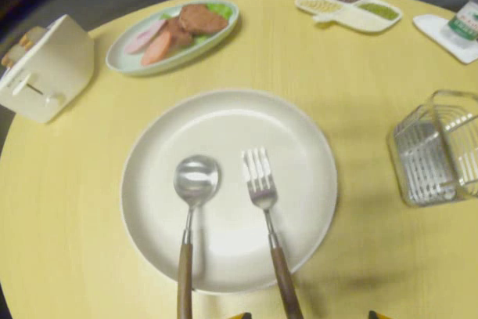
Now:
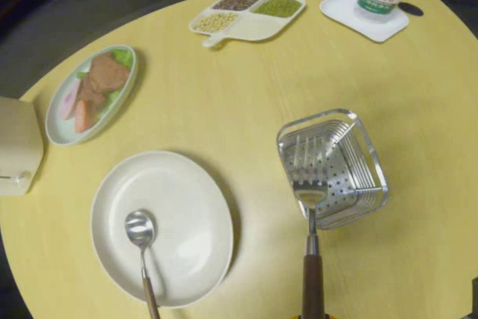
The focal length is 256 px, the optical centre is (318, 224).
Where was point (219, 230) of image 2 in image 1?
[313, 198]
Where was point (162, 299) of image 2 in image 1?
[198, 280]
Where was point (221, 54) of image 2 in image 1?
[324, 32]
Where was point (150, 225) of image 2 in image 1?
[214, 176]
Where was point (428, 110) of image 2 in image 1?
out of view
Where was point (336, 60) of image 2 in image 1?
[430, 68]
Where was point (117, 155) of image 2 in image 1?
[186, 95]
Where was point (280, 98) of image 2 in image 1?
[384, 85]
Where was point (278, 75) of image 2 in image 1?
[381, 65]
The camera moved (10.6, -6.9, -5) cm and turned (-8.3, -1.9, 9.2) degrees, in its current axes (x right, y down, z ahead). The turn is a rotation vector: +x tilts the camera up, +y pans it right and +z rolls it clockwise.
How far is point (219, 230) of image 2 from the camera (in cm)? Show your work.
Match in image 1: (313, 198)
Lens distortion: too large to triangulate
Estimated depth ≈ 28.0 cm
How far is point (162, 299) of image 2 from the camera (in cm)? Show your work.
Match in image 1: (198, 280)
Lens distortion: too large to triangulate
Estimated depth ≈ 27.6 cm
